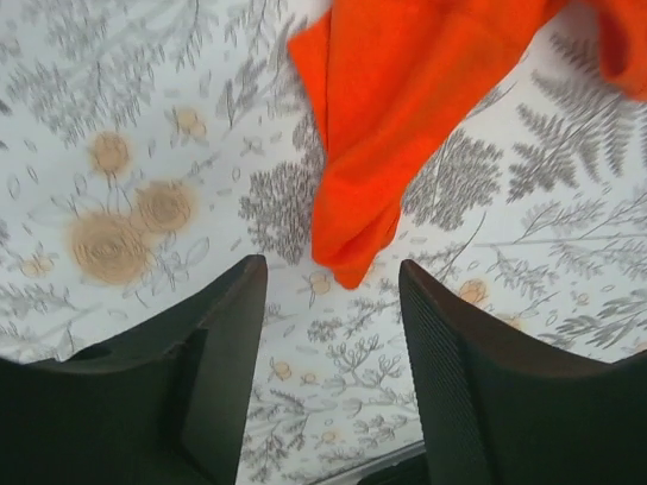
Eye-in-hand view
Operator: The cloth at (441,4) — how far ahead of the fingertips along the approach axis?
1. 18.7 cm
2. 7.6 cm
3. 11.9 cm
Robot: 3
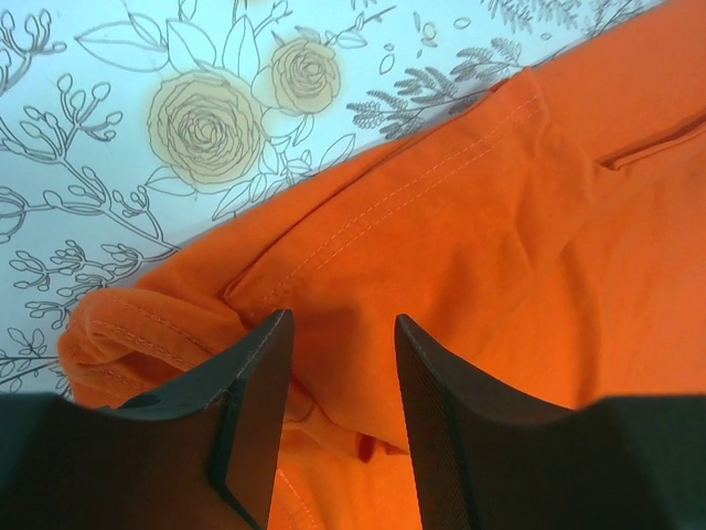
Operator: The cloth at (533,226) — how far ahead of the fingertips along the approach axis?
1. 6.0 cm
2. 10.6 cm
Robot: 1
